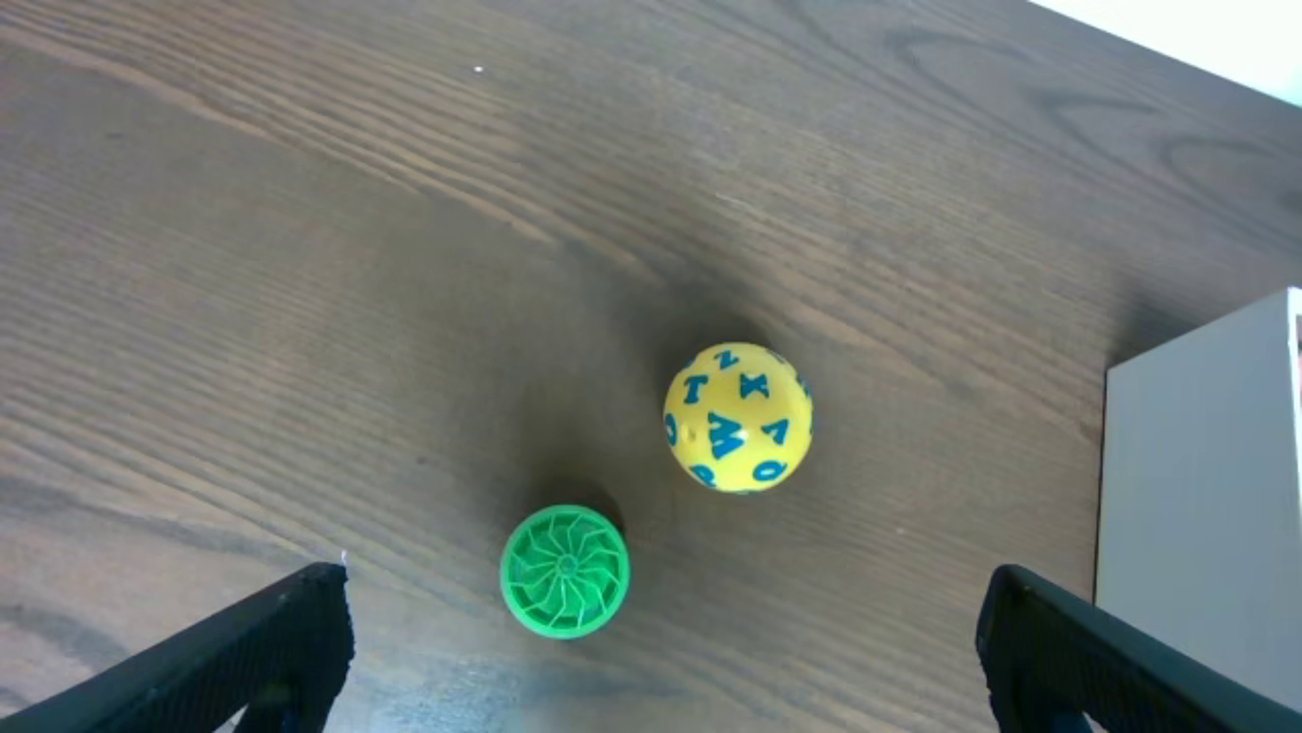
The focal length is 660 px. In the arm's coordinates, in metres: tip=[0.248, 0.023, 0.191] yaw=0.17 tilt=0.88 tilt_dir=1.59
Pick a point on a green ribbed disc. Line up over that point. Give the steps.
Green ribbed disc: pixel (566, 552)
Spot straight below the gripper: (568, 633)
Offset right in the image ≈ -0.003 m
Offset up in the image ≈ 0.031 m
Image right, in the arm's axes = (cos(yaw), sin(yaw)) = (cos(0.17), sin(0.17)) = (0.986, 0.169)
Image up, in the arm's axes = (-sin(yaw), cos(yaw)) = (-0.169, 0.986)
Move = offset right × image right + offset up × image up = -0.003 × (0.986, 0.169) + 0.031 × (-0.169, 0.986) = (-0.008, 0.030) m
New position = tip + move = (0.248, 0.023) + (-0.008, 0.030) = (0.240, 0.053) m
Length of the move = √((-0.008)² + 0.030²) = 0.031 m
Already lined up (within 0.02 m)? 0.031 ≥ 0.02, so no
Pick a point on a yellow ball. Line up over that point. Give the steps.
Yellow ball: pixel (739, 406)
Spot straight below the gripper: (568, 633)
Offset right in the image ≈ 0.059 m
Offset up in the image ≈ 0.084 m
Image right, in the arm's axes = (cos(yaw), sin(yaw)) = (cos(0.17), sin(0.17)) = (0.986, 0.169)
Image up, in the arm's axes = (-sin(yaw), cos(yaw)) = (-0.169, 0.986)
Move = offset right × image right + offset up × image up = 0.059 × (0.986, 0.169) + 0.084 × (-0.169, 0.986) = (0.044, 0.093) m
New position = tip + move = (0.248, 0.023) + (0.044, 0.093) = (0.292, 0.116) m
Length of the move = √(0.044² + 0.093²) = 0.103 m
Already lined up (within 0.02 m)? 0.103 ≥ 0.02, so no
